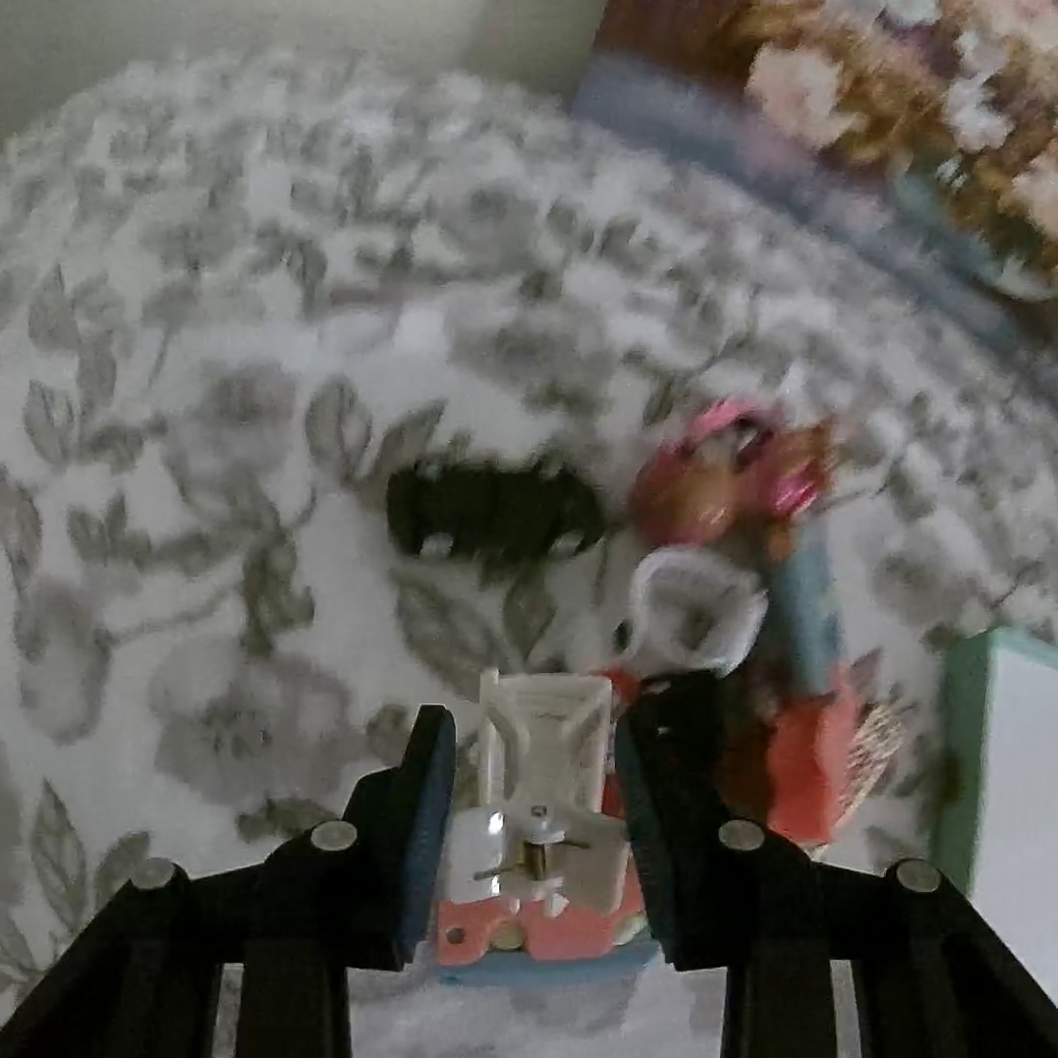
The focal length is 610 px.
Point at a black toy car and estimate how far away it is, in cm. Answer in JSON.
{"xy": [488, 512], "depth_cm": 19.8}
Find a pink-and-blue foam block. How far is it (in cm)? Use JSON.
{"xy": [531, 951], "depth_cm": 15.2}
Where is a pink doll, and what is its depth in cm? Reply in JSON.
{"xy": [728, 474], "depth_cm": 20.8}
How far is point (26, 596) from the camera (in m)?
0.177
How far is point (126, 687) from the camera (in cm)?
17.5
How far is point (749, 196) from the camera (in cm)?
36.2
